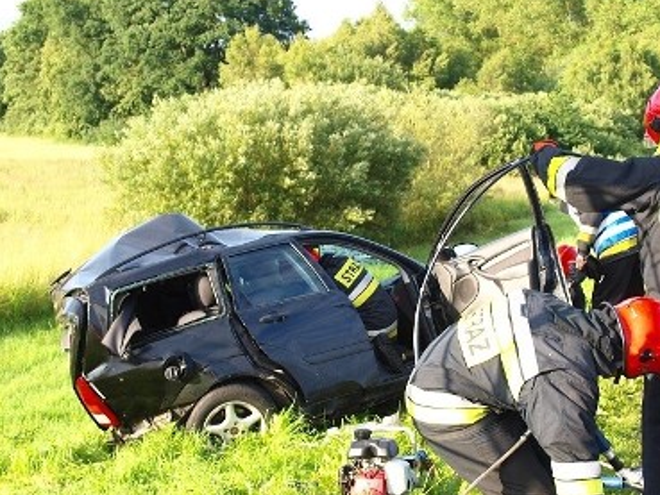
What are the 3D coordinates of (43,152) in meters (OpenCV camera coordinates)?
(-10.53, -3.48, 46.84)

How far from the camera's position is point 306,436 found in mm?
7558

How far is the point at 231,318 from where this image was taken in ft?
25.7

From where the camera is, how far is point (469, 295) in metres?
7.35

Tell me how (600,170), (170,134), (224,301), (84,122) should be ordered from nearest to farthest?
(600,170) < (224,301) < (170,134) < (84,122)

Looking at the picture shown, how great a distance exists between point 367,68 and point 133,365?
33920 mm

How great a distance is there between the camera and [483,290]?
722 cm

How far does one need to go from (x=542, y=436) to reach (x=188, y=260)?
4076 mm

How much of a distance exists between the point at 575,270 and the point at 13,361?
25.8ft

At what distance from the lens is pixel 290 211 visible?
18704 millimetres

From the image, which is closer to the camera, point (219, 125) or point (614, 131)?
point (219, 125)

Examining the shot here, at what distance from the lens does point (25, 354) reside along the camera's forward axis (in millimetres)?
13004

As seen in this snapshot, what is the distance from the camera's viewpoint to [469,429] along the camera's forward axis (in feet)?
15.6

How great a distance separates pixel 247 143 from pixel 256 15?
141ft

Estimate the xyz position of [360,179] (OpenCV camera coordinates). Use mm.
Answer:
(472, -1048, 19380)

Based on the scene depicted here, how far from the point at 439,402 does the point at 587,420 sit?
2.29 feet

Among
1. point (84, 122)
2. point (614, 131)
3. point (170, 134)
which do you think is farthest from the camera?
point (84, 122)

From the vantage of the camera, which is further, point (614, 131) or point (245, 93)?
point (614, 131)

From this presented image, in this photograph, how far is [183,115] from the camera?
60.1ft

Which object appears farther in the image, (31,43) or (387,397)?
(31,43)

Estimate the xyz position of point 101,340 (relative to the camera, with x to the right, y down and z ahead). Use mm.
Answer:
(-1379, 562, 7605)

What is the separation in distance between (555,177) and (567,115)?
36909 millimetres

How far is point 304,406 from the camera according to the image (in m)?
7.89
